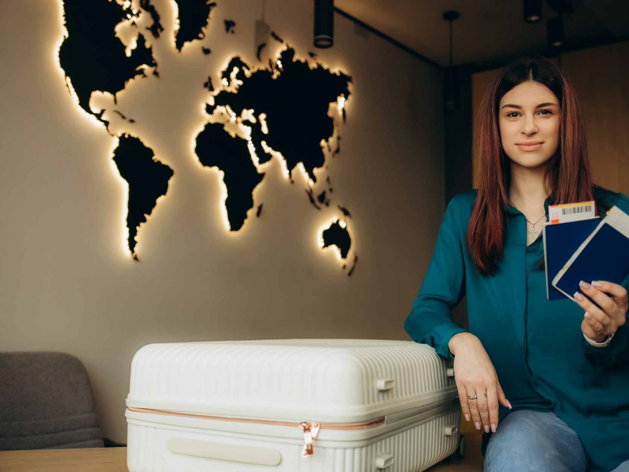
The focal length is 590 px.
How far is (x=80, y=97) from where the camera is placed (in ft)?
8.08

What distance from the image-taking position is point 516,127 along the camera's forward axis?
1.10 meters

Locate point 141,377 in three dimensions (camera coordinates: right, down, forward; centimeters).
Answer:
(-26, 21, 89)

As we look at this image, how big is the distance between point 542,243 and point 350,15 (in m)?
3.27

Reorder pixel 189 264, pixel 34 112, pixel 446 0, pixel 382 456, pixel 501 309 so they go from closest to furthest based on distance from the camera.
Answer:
1. pixel 382 456
2. pixel 501 309
3. pixel 34 112
4. pixel 189 264
5. pixel 446 0

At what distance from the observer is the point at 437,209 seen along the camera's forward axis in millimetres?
4785

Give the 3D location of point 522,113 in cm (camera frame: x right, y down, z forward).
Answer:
(39, -23, 110)

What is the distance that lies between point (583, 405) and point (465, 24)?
11.9ft

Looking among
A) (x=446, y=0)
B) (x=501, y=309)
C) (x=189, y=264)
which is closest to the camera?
(x=501, y=309)

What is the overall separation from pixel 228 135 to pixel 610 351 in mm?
2397

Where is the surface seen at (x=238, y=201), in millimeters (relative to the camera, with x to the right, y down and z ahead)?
(-398, -180, 3088)

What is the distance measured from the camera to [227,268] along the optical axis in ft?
9.89

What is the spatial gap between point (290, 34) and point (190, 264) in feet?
5.10

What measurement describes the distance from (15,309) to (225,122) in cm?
134

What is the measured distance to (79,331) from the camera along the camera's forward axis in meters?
2.42

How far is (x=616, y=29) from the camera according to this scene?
12.4 ft

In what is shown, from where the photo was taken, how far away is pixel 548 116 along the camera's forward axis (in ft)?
3.58

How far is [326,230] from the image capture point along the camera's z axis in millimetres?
3616

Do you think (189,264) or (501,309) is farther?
(189,264)

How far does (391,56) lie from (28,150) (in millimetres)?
2815

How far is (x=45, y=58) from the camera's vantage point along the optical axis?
2.37m

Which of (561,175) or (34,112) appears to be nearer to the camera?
(561,175)

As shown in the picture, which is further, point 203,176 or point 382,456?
point 203,176
